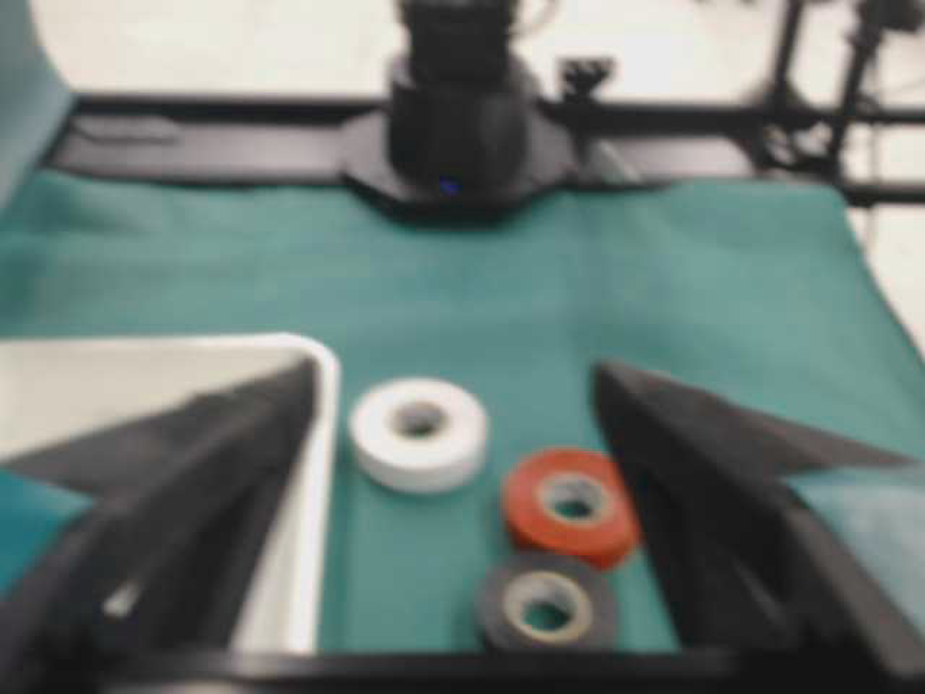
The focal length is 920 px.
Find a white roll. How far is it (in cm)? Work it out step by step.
Position in the image: (419, 430)
Opposite edges: (351, 435), (486, 435)
Size in pixels = 486 − 351 = 135 px
Actual size ≈ 7.7 cm
Distance from the camera = focal length × actual size ÷ size in pixels = 920 × 7.7 ÷ 135 = 52.5 cm
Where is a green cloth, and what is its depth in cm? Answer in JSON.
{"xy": [730, 288], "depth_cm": 68.8}
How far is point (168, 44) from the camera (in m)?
2.860
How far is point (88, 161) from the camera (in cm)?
84.5
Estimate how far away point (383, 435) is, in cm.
52.8
